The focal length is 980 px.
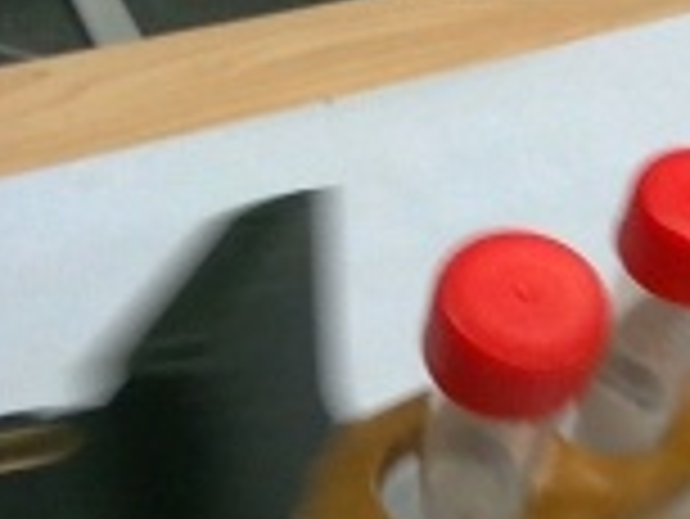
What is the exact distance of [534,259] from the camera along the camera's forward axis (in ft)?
0.389

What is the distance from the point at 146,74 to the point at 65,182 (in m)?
0.098

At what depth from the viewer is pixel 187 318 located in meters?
0.077

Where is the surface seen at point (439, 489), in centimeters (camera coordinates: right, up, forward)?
(1.3, -3.1, 13.4)

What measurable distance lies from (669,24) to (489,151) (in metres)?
0.134

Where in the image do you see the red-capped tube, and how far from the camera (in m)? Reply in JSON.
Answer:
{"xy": [511, 376], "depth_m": 0.111}

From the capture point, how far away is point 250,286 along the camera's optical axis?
8.1cm

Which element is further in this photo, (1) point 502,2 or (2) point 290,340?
(1) point 502,2

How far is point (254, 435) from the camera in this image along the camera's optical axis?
0.252 ft

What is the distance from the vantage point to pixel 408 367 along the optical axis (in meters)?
0.273

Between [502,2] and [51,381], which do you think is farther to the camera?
[502,2]

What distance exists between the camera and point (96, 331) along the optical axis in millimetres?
283

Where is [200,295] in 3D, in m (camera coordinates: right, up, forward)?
(-0.011, -0.003, 0.080)

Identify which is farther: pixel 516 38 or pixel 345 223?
pixel 516 38

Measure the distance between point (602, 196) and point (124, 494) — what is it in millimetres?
279

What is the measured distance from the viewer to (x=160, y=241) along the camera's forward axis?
0.310 metres

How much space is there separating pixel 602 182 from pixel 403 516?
219mm

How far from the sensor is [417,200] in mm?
327
